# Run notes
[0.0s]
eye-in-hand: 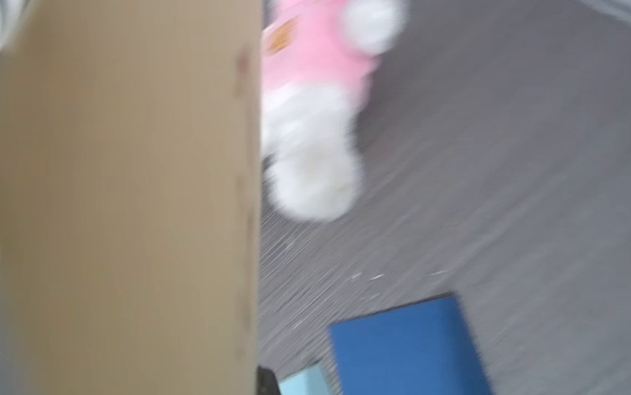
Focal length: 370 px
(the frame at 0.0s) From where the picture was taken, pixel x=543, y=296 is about 300 millimetres away.
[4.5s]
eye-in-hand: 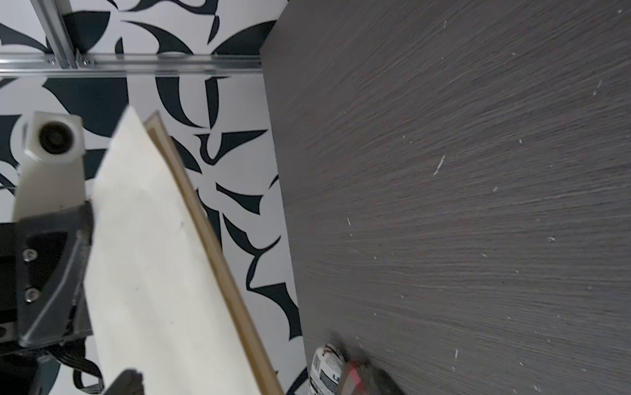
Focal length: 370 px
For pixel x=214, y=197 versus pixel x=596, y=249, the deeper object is pixel x=214, y=197.
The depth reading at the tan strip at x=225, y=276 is 121 millimetres.
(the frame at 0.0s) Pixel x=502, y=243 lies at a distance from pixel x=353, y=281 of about 121 millimetres.
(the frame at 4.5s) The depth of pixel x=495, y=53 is 321 millimetres.
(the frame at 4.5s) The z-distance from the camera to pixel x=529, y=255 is 320 millimetres.
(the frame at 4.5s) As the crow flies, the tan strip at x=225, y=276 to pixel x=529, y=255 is 277 millimetres.
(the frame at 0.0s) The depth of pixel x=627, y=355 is 278 millimetres.
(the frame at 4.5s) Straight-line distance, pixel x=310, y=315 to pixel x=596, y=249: 502 millimetres.
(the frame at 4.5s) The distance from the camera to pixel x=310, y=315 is 707 millimetres.
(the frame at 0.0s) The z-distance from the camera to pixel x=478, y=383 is 296 millimetres.
